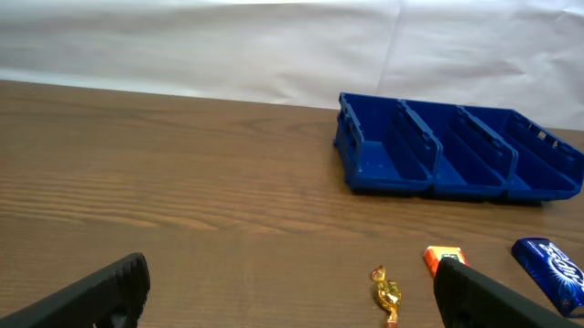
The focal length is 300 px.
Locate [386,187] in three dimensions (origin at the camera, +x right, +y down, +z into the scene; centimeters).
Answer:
(12.0, 3.0, 37.7)

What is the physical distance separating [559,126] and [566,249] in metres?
0.429

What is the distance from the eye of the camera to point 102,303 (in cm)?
7.8

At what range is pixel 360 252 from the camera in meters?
0.312

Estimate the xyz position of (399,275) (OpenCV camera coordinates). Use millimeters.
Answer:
(106, 110, 293)

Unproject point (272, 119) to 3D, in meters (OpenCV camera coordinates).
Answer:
(-0.037, -0.083, 0.550)

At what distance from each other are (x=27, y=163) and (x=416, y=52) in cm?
62.5

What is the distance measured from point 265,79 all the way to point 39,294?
454 mm

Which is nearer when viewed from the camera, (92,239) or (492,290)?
(492,290)

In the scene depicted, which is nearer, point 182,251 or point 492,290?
point 492,290

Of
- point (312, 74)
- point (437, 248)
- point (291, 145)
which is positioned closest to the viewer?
point (437, 248)

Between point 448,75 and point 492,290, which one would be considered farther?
point 448,75

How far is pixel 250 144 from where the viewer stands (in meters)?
0.469

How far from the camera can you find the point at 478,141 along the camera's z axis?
0.422 metres

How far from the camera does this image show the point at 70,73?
55.5 centimetres

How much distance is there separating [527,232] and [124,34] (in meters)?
0.684

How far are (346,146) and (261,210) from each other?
15.3 centimetres

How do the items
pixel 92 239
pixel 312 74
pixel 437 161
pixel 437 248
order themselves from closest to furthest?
pixel 92 239 → pixel 437 248 → pixel 437 161 → pixel 312 74

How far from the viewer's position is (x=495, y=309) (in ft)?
0.219

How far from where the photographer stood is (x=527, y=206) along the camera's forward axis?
41.5 cm

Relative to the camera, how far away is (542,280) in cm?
29.7

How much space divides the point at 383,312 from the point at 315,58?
433 millimetres

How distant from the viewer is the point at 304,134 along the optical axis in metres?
0.516
